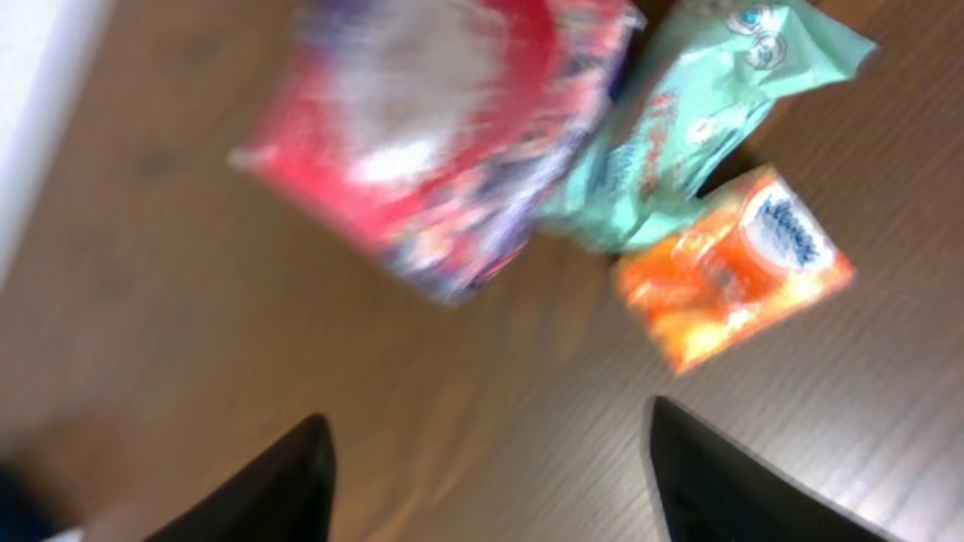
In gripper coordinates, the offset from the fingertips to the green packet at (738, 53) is eighty-eight millimetres to the right, sixty-nine millimetres up and one hundred eight millimetres forward.
